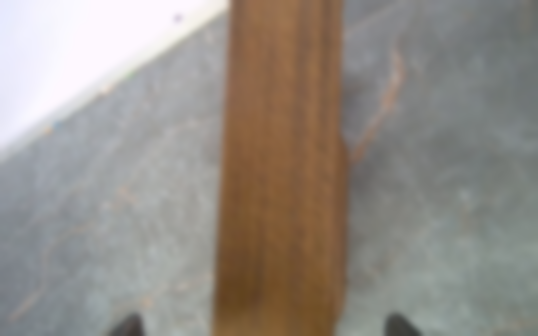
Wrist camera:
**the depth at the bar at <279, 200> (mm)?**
95 millimeters.

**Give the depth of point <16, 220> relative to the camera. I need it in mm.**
316 millimeters.

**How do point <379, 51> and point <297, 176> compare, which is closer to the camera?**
Point <297, 176>.

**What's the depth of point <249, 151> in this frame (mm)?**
99 millimeters.

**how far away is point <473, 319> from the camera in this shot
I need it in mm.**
136 millimeters.

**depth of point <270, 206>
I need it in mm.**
95 millimeters.

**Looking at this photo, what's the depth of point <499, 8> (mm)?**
151 millimeters.

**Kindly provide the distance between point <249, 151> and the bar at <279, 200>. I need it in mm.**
21 millimeters.

